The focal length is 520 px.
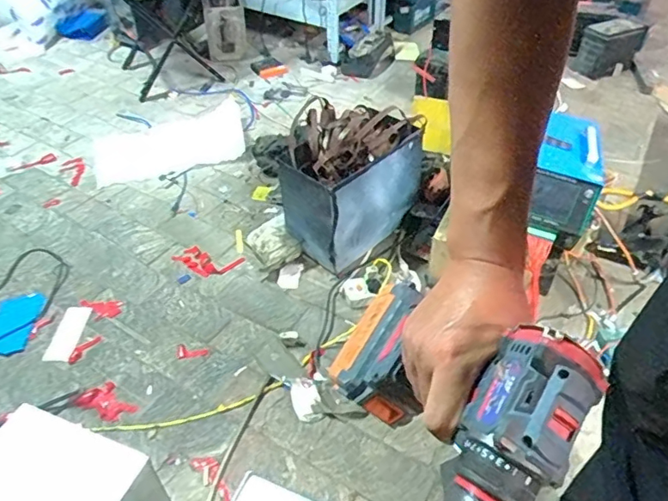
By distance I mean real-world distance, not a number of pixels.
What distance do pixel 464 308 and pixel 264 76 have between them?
84.13 inches

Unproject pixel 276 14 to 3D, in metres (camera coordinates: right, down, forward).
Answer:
(-0.270, -1.098, 2.389)

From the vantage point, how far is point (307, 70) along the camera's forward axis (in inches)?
92.56

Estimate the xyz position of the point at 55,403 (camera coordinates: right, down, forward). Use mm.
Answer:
(-589, 322, 1132)

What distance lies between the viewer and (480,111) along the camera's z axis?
0.366 metres

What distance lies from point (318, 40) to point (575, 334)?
6.137 ft

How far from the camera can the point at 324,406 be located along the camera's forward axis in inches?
43.36

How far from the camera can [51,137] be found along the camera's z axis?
2006 millimetres

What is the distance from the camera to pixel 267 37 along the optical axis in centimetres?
246.4

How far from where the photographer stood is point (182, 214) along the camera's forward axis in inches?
62.56

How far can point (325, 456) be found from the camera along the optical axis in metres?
1.045

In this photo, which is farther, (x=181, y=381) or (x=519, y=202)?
(x=181, y=381)

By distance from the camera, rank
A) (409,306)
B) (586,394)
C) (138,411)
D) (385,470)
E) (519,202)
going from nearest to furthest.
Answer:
(586,394), (519,202), (409,306), (385,470), (138,411)

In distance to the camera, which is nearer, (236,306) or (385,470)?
(385,470)

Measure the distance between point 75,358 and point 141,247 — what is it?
375 mm

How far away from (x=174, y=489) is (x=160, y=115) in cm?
152.8

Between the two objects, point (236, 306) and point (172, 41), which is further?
point (172, 41)

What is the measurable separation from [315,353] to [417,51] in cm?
179.4

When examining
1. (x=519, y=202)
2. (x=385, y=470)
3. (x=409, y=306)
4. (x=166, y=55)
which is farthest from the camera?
(x=166, y=55)

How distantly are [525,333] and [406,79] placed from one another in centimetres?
193.1

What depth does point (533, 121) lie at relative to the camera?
0.378 meters

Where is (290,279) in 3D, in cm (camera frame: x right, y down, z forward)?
(-11.3, 7.6, 137.7)

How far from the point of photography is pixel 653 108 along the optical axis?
2.039 metres
